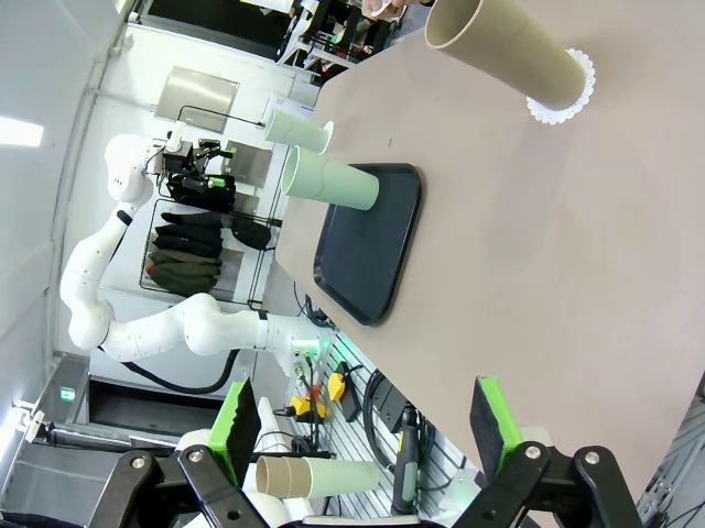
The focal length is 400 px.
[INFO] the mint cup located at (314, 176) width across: 0.071 m.
